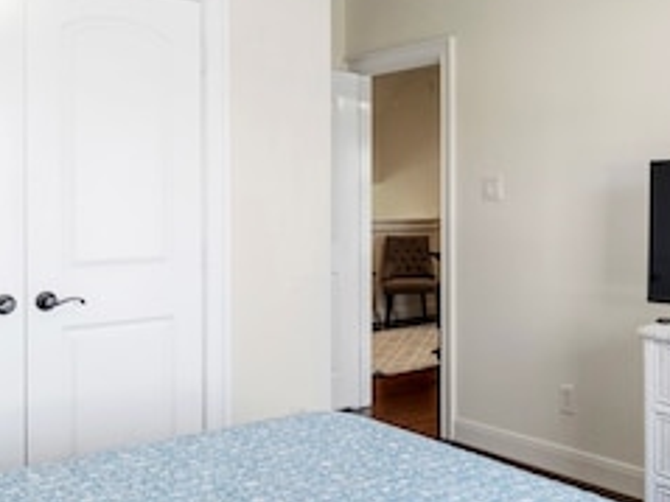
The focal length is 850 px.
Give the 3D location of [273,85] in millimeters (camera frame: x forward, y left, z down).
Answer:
(3242, 213, -625)

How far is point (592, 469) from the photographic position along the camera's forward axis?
348 centimetres

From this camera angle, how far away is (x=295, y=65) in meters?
3.30

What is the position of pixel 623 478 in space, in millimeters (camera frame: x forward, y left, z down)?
(3344, -1173, 919)

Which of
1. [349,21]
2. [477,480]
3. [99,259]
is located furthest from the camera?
[349,21]

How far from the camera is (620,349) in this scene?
10.9 feet

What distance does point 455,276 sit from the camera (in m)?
4.11

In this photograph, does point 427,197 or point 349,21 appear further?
point 427,197

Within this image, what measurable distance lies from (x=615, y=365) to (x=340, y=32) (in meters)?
2.47

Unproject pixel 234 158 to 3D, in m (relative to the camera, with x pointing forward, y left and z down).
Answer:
(3.17, 0.34, -0.34)

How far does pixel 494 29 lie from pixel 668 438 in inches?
80.5

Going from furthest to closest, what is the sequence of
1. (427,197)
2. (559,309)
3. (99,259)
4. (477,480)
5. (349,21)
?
(427,197), (349,21), (559,309), (99,259), (477,480)

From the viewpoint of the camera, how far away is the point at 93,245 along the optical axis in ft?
9.60

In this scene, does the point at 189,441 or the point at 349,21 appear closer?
the point at 189,441

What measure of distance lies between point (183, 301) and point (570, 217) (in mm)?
1588

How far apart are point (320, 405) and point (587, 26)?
188 cm

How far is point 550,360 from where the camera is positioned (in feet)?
12.0

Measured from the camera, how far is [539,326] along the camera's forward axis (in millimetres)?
3713

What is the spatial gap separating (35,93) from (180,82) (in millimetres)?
473

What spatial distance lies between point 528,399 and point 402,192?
4596 millimetres

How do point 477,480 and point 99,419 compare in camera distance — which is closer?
point 477,480

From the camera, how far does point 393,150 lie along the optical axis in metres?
8.27

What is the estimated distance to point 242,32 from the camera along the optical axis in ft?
10.4
